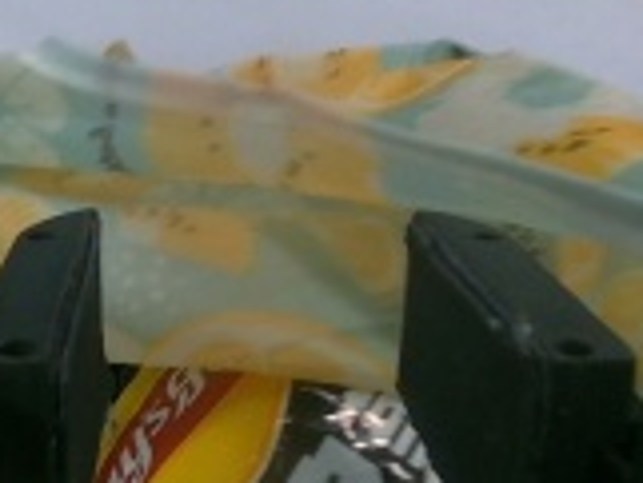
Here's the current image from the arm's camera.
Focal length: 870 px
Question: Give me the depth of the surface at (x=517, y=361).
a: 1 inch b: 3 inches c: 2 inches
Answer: b

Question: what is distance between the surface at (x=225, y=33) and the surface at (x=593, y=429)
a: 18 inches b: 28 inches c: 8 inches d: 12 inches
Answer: d

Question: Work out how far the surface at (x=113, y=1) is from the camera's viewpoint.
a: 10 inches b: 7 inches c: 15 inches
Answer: c

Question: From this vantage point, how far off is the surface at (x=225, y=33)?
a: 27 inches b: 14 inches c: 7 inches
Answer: b

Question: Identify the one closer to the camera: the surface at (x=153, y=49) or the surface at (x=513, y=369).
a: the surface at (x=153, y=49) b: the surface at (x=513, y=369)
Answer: b

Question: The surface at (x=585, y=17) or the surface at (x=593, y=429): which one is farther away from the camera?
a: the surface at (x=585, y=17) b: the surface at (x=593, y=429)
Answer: a

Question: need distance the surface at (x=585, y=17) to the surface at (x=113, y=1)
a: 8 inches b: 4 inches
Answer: a

